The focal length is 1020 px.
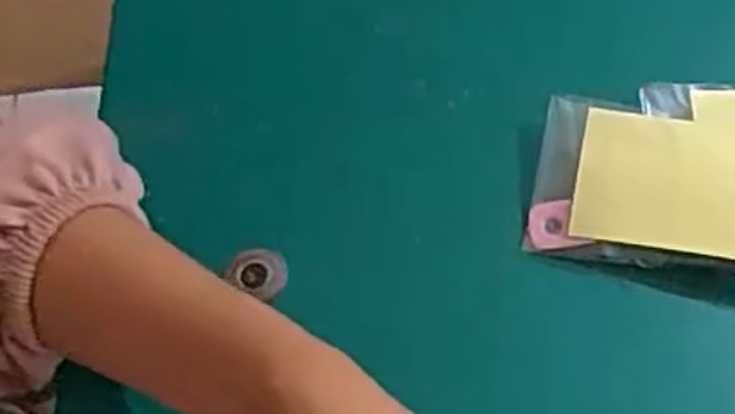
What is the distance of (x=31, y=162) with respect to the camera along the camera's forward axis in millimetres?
352

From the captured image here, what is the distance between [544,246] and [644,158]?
0.056 m

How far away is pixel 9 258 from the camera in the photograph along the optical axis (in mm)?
343

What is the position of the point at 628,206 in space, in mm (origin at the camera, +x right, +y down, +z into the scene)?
(108, 0, 409)

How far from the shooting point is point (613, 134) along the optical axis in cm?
42.3

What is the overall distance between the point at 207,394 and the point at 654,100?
0.809ft

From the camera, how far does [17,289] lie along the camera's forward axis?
34.7 centimetres

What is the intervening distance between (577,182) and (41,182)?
0.206 metres

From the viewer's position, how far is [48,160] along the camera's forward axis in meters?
0.353

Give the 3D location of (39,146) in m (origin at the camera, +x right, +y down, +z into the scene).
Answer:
(-0.108, -0.020, 0.354)

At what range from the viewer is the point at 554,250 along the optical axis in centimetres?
42.1

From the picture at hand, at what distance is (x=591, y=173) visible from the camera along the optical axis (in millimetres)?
420

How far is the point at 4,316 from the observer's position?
35.7cm

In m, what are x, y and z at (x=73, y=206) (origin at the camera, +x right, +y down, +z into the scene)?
(-0.096, -0.001, 0.350)

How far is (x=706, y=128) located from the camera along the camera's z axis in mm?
422
